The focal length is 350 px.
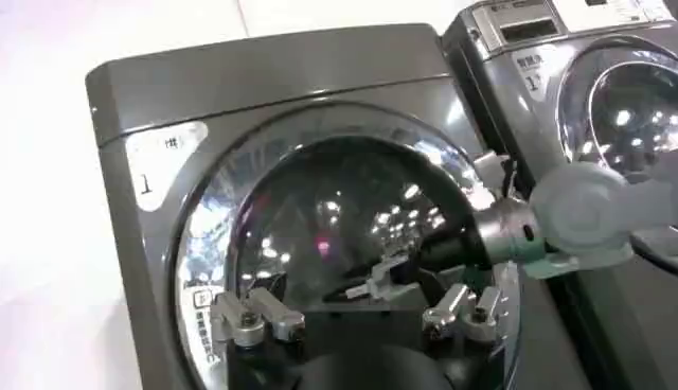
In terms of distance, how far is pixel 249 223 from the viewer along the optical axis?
52.4 cm

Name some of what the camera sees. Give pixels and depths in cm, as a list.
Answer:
- door (339, 228): 58.5 cm

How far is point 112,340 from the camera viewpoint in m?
1.021

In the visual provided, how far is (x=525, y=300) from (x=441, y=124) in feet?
1.183

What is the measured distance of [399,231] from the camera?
60.9cm

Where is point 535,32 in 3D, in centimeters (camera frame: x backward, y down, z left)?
(-79.1, -38.1, -44.6)

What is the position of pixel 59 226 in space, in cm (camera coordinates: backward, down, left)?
(-107.3, 8.3, 86.7)

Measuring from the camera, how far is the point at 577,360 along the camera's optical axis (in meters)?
0.639

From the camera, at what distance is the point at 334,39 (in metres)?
0.671

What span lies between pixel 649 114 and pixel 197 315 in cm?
115.3

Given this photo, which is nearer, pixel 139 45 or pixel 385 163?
pixel 385 163

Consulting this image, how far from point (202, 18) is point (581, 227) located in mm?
1534

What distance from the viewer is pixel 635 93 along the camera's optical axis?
2.871ft

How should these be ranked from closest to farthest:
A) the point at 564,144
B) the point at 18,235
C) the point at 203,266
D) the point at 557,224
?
the point at 557,224 → the point at 203,266 → the point at 564,144 → the point at 18,235

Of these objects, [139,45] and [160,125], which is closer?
[160,125]

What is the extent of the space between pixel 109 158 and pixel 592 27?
108.4 cm

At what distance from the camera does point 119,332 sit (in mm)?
1032

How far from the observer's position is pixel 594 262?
0.366 metres
